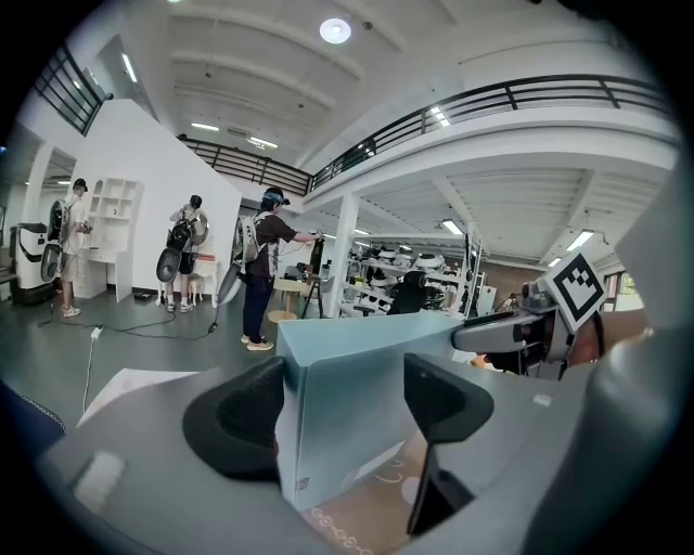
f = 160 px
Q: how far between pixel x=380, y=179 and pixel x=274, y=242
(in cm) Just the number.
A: 178
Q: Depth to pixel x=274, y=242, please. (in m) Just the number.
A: 1.50
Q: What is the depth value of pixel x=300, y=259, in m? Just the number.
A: 6.10
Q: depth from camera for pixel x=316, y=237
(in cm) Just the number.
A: 171
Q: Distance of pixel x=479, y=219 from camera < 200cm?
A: no
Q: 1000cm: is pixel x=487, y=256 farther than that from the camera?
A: no
